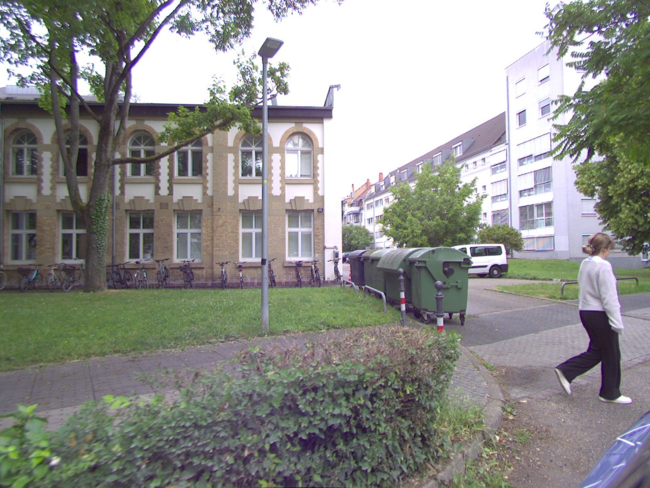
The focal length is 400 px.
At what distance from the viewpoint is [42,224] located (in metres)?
16.8

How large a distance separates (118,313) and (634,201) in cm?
2314

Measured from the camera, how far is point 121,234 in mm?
17269

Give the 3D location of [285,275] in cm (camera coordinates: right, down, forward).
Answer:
(-177, 136, 1807)

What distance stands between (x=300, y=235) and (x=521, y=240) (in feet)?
87.1

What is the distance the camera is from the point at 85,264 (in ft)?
38.1

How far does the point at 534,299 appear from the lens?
11469 millimetres

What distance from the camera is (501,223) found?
44.4 m

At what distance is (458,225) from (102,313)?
2777 cm

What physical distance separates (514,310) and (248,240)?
12194 millimetres

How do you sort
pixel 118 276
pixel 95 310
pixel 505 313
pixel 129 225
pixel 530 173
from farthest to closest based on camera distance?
pixel 530 173
pixel 129 225
pixel 118 276
pixel 505 313
pixel 95 310

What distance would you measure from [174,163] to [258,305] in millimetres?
11376

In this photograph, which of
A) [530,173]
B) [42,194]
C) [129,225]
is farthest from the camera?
[530,173]

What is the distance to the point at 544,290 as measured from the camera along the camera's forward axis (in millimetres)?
12937

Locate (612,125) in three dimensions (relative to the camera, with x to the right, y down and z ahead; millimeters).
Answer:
(5830, -2325, 8474)

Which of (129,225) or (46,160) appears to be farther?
(129,225)

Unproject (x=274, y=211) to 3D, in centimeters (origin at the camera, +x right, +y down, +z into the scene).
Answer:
(-230, -142, 1808)

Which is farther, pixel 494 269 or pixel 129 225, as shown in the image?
pixel 494 269

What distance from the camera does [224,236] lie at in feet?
58.1

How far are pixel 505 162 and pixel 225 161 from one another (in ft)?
116

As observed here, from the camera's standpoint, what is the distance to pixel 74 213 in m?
11.9

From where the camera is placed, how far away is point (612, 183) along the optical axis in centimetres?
2267

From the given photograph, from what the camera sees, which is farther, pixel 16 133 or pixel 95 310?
pixel 16 133
